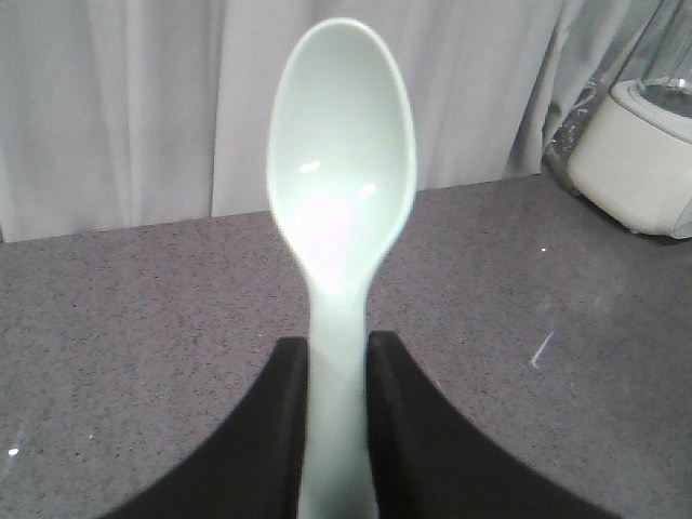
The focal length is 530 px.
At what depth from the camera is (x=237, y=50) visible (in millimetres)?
554

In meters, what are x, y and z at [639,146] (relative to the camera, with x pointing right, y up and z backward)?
(0.422, 0.132, -0.745)

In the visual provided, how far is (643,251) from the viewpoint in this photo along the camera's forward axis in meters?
0.784

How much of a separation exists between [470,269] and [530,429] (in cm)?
22.2

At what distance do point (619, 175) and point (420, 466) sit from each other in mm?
826

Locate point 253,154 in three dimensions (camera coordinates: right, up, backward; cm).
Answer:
(-9.9, 10.5, -64.3)

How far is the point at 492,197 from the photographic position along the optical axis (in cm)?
83.2

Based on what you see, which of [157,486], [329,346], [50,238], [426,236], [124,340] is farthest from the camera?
[426,236]

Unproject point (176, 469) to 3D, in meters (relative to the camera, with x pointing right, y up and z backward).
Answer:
(-0.021, -0.030, -0.070)

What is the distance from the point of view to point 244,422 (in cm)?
8.2

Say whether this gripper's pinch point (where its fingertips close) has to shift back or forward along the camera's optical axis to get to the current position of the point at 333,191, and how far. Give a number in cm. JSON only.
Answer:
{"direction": "forward", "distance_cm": 1.9}

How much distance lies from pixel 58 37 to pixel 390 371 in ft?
1.695

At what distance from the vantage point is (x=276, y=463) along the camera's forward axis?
71 mm

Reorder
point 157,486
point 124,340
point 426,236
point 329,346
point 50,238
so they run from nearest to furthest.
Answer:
point 157,486 → point 329,346 → point 124,340 → point 50,238 → point 426,236

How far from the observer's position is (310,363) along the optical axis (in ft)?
0.434

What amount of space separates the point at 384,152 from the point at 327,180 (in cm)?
1.6

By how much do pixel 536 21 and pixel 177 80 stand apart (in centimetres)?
46.1

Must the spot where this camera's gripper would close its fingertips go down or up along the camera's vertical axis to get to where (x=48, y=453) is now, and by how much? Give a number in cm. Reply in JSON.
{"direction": "down", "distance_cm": 14.3}

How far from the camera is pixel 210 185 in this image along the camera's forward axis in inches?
26.19

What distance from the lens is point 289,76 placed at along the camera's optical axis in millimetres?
142

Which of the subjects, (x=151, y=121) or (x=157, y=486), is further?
(x=151, y=121)

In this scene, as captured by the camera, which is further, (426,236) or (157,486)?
(426,236)

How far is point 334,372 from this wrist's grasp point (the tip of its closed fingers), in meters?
0.010

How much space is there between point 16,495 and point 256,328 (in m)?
0.245

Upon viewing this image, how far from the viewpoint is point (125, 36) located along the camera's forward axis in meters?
0.497

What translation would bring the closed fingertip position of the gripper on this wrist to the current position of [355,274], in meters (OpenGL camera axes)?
(0.005, 0.022, -0.012)
